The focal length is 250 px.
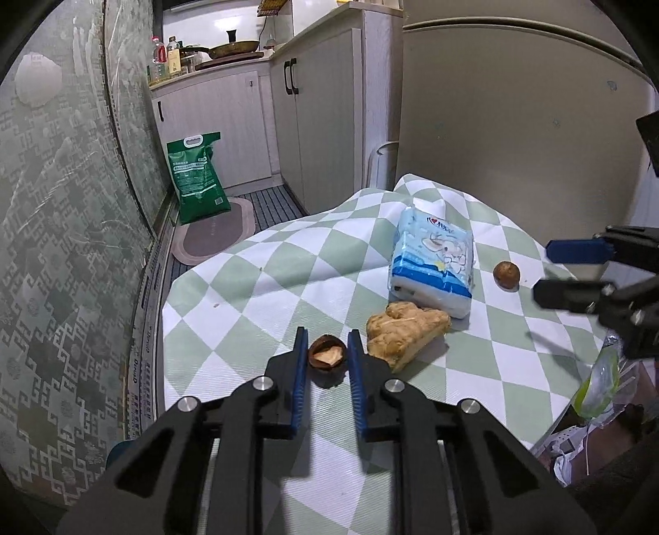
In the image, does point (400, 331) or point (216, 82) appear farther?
point (216, 82)

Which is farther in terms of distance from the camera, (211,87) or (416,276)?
(211,87)

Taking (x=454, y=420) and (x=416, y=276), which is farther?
(x=416, y=276)

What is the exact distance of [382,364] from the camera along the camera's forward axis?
92 mm

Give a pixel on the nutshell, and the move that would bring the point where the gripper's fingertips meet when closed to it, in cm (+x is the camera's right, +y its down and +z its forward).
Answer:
(326, 358), offset (0.0, 0.4, -1.9)

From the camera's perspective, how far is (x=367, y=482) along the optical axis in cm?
7.0

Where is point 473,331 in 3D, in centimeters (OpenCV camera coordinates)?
(8.3, 3.3, 12.5)

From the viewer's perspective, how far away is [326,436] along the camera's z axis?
89 millimetres

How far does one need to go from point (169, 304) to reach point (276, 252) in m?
0.08

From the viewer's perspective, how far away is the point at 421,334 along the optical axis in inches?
4.28

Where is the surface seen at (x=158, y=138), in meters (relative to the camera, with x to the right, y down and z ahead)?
(-0.876, -0.697, 0.959)

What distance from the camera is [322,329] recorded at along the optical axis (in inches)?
5.23

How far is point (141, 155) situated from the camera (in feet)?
2.52

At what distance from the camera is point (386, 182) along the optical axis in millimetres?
509

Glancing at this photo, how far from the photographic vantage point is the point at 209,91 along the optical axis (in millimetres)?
851

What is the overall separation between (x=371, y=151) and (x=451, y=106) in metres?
0.21

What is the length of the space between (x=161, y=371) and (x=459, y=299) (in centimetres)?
69.5

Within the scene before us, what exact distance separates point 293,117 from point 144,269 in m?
0.72
